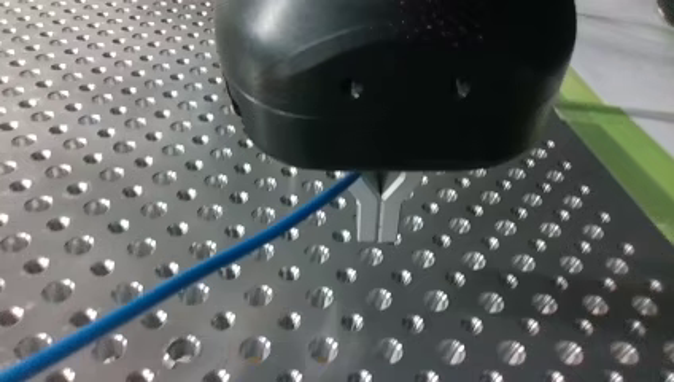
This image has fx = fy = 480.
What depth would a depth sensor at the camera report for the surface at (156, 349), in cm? 13.7 cm.
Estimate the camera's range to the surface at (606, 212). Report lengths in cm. 22.1 cm.
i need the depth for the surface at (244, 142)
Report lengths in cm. 22.6 cm.
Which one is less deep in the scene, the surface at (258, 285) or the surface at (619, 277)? The surface at (258, 285).
